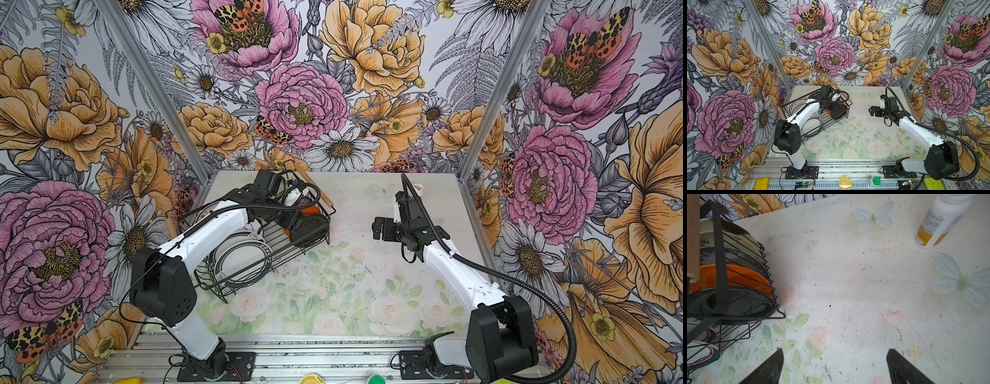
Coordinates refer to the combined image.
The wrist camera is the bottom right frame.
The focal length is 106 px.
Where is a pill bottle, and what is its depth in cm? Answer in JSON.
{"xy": [939, 221], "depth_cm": 17.8}
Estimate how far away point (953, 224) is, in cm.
18.0
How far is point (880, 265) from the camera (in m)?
0.255
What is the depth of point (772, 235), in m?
0.403
